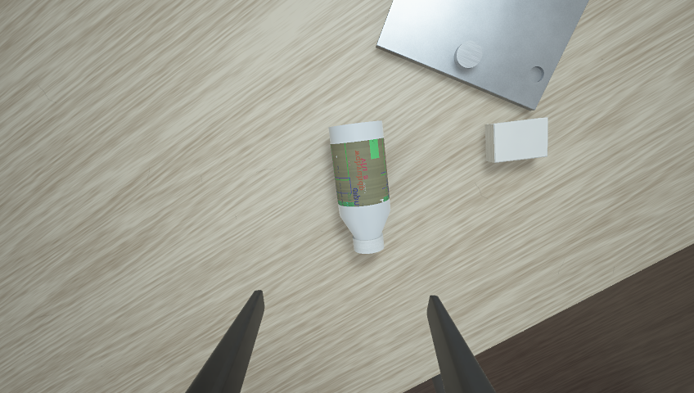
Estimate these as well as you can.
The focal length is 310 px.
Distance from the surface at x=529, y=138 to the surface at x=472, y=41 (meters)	0.102 m
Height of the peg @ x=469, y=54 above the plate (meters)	0.008 m
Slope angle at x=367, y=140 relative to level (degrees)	22°
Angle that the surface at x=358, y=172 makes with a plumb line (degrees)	86°
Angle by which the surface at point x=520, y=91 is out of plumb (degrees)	90°
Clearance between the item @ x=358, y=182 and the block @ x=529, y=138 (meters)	0.102 m
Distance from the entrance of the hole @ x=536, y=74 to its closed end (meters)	0.004 m
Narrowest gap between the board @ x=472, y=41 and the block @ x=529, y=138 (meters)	0.008 m
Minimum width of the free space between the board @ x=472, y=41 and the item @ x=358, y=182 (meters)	0.063 m
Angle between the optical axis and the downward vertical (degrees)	12°
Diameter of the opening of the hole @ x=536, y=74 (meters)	0.014 m
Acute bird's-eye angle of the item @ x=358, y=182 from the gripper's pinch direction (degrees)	82°
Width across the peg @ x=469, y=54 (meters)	0.023 m
